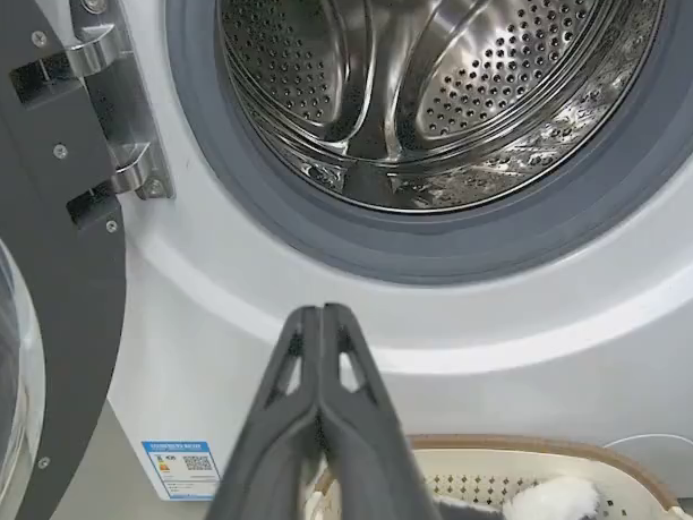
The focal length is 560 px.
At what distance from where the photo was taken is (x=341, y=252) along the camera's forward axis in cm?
42.1

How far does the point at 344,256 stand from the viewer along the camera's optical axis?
42.3 centimetres

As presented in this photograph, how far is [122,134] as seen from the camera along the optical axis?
358 millimetres

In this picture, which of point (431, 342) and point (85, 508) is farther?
point (85, 508)

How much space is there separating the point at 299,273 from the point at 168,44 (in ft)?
0.613

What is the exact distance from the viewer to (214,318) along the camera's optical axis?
436mm

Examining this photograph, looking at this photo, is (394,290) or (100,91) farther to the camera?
(394,290)

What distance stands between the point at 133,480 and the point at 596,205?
599 mm

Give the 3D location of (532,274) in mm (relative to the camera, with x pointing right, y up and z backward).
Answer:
(141, -12, -427)

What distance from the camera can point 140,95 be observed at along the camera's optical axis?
1.133 ft

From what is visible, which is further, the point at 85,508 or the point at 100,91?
the point at 85,508

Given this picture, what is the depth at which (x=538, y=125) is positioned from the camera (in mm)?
509

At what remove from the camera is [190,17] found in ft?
1.054

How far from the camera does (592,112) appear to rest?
0.444m

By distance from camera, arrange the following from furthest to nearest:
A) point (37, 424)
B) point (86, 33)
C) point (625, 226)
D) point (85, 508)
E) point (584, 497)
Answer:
point (85, 508), point (584, 497), point (625, 226), point (86, 33), point (37, 424)

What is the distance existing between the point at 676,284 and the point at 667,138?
0.118 meters

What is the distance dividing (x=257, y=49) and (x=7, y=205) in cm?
24.6

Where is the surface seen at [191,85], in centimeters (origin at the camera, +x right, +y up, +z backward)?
(-9.8, 11.0, -34.5)

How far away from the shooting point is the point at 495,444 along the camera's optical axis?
50.3 centimetres

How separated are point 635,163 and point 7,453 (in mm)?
404

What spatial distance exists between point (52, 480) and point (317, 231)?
9.65 inches

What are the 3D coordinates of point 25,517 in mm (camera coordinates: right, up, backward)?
(-199, -160, -323)

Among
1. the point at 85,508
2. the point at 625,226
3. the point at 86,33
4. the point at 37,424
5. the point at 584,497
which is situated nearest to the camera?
the point at 37,424
